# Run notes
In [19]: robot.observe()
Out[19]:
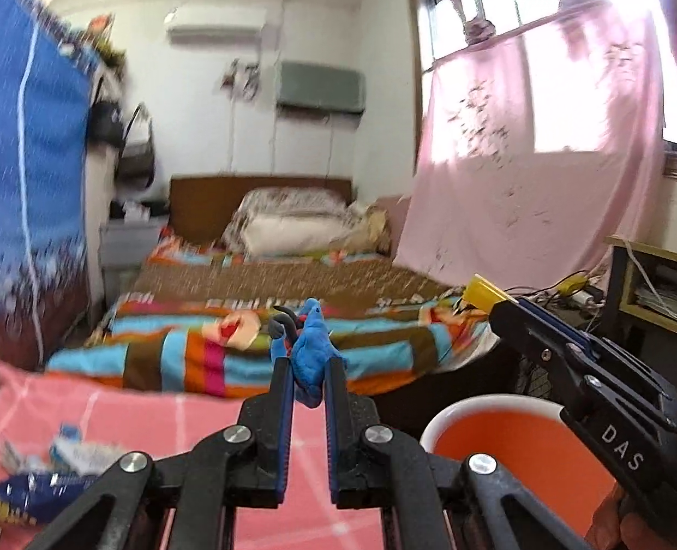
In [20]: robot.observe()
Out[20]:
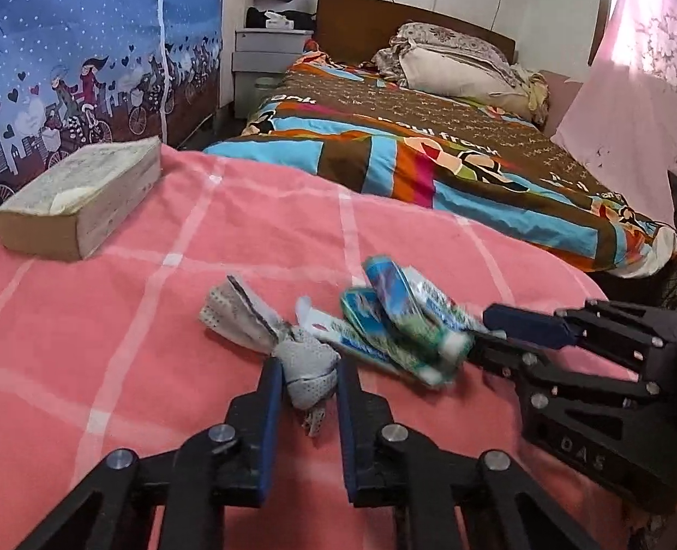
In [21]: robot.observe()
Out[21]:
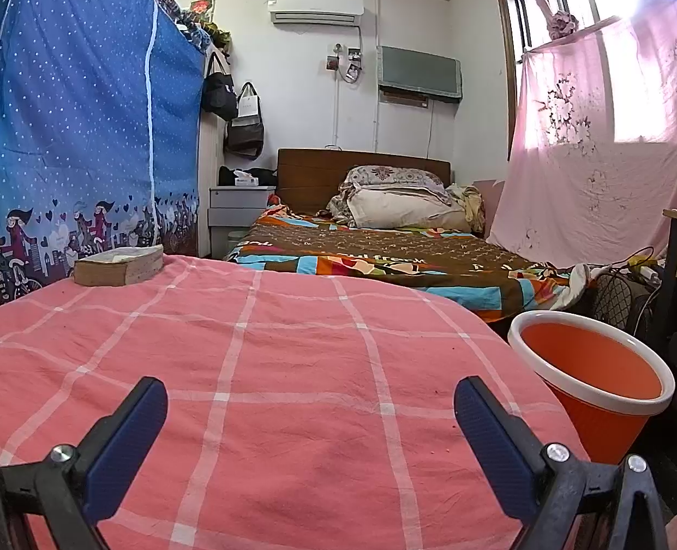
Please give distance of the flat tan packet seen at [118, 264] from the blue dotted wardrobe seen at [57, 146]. 0.622 m.
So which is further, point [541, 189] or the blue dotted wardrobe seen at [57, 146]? Point [541, 189].
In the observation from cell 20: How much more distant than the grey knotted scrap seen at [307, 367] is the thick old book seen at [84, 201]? 0.040 m.
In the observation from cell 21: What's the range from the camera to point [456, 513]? 0.132 m.
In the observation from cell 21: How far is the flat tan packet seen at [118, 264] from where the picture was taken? 0.348 m.
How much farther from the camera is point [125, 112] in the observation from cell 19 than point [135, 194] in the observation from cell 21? 0.957 m.
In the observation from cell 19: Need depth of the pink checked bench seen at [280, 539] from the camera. 0.169 m.
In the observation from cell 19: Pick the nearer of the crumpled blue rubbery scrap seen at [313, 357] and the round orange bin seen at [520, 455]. The crumpled blue rubbery scrap.
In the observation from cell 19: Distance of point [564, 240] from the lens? 0.997 m.
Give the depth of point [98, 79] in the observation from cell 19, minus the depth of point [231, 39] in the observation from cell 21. -0.930 m.
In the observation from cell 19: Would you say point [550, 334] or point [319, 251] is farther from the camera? Point [319, 251].
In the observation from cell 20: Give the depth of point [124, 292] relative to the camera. 0.146 m.
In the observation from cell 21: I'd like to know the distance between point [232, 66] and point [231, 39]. 0.286 m.
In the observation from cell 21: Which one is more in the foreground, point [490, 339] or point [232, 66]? Point [490, 339].
